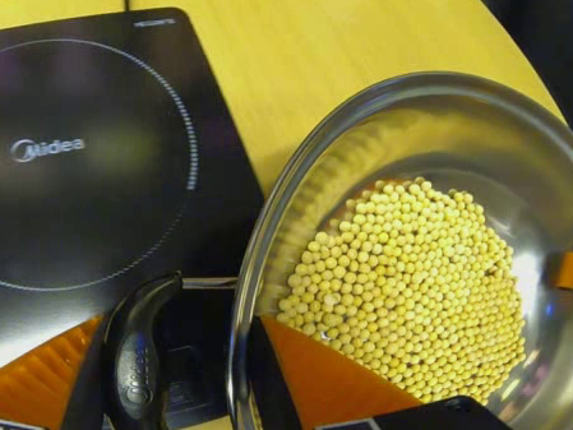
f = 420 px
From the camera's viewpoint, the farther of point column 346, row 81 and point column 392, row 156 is point column 346, row 81.
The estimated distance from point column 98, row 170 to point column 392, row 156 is 0.189m.
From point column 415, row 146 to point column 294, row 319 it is 0.126m.
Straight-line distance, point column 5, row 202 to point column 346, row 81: 0.343m.
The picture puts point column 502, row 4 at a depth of 0.763m.
